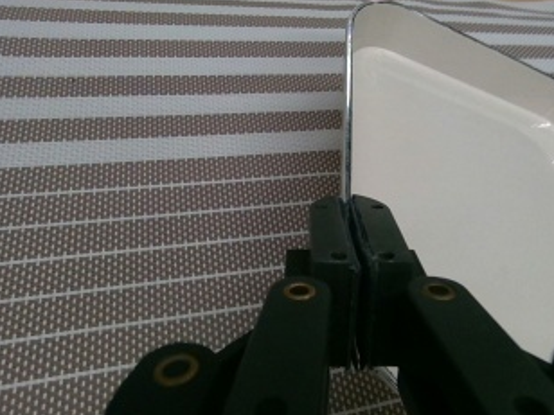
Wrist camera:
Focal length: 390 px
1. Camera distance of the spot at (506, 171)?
About 17.3 cm
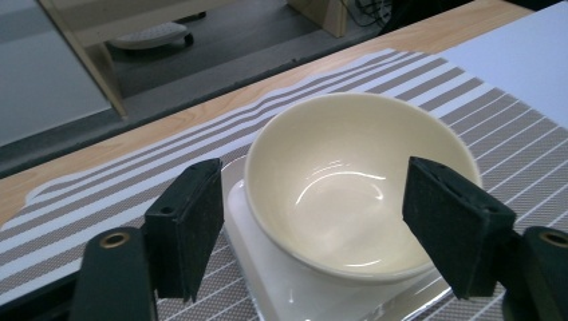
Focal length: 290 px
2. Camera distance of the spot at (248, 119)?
About 29.7 cm
